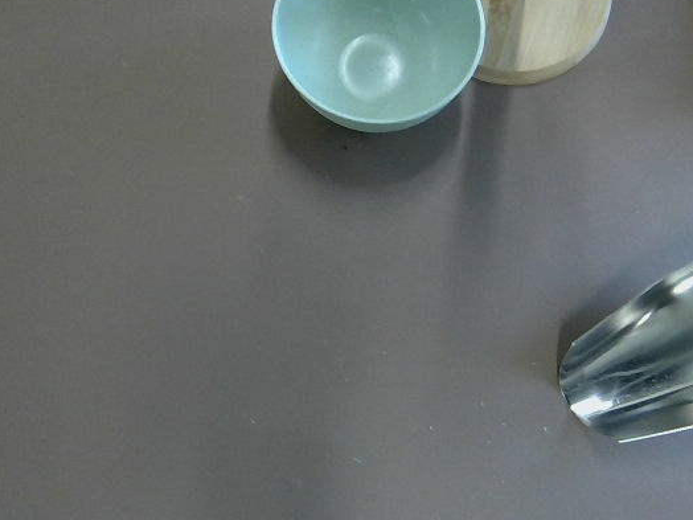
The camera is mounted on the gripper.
Input: how far away is point column 113, row 326 from point column 130, row 347
(Unit: centimeters)
Output: 1.9 cm
Input: camera to point column 113, row 326 distance pls
(Unit: centimeters)
Output: 41.2 cm
Input: how far point column 516, row 396 from point column 118, row 142
(Unit: centimeters)
Output: 32.4 cm
Input: Is point column 471, row 281 less than 20 cm away from where the picture was taken? Yes or no?
Output: No
Input: Determine the distance from point column 206, row 90 to point column 136, row 451. (Unit: centimeters)
Output: 25.1 cm
